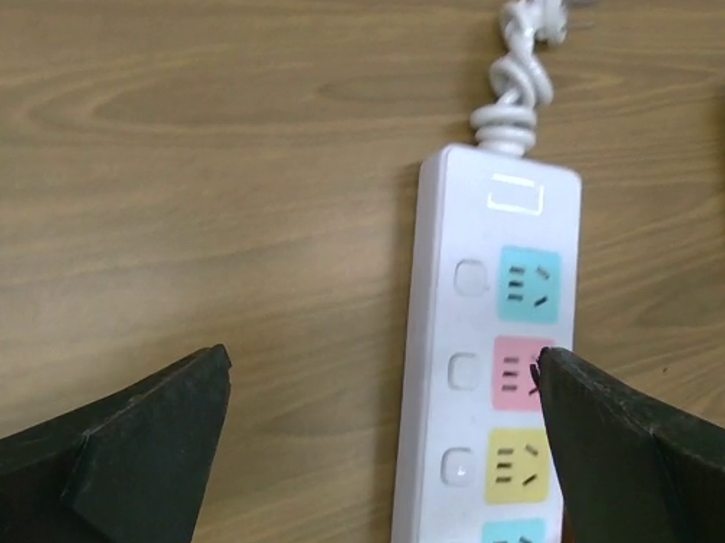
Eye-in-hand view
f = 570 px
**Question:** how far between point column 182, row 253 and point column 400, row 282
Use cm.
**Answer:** 9.9 centimetres

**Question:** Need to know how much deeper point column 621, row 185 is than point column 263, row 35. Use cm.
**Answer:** 5.6 centimetres

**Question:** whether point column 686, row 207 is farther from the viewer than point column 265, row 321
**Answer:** yes

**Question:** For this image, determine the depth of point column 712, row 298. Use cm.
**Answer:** 33.5 centimetres

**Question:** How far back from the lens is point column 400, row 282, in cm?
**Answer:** 27.4 centimetres

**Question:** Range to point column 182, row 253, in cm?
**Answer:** 24.5 centimetres

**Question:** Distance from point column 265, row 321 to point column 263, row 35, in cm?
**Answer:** 13.0 centimetres

